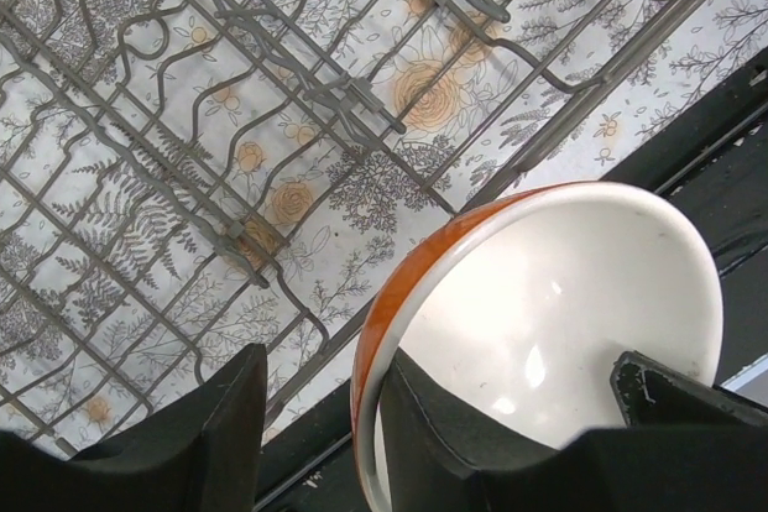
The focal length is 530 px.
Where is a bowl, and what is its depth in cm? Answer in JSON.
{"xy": [560, 278], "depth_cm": 17.0}
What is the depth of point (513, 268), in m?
0.169
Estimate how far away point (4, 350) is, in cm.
39.3
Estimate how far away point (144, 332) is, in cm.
36.9
